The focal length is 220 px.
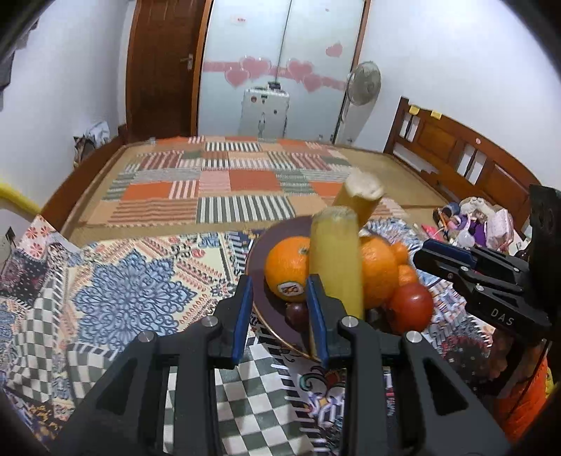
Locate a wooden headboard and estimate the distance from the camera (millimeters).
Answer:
(456, 154), 955 millimeters

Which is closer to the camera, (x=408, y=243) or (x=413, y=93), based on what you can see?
(x=408, y=243)

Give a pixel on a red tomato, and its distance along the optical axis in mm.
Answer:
(412, 307), 140 mm

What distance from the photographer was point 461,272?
0.382 feet

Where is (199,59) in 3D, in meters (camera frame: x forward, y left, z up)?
(1.308, 0.684, 1.391)

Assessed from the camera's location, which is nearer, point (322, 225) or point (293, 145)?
point (322, 225)

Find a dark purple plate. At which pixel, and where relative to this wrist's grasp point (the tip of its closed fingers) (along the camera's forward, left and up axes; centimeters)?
(258, 256), offset (8.0, 2.2, 0.5)

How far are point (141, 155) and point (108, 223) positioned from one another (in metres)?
0.521

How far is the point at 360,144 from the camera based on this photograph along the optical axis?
6.216ft

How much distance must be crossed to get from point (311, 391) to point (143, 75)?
9.234 feet

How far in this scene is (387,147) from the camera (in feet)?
4.994

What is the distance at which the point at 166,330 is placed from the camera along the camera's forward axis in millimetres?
153

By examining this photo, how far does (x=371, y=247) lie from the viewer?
0.164m

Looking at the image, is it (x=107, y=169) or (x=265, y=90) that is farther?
(x=265, y=90)

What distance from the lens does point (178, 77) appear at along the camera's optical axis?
1.775 meters

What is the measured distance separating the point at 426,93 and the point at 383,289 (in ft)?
5.485

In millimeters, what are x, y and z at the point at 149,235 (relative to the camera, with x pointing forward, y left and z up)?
(476, 335, -24)

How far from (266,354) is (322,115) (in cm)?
226.4

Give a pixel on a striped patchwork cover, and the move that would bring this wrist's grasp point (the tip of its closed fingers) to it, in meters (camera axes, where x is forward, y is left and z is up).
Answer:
(228, 186), offset (0.580, 0.178, 0.170)

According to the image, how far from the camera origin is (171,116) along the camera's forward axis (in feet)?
6.671

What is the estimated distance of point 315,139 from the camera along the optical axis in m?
2.150
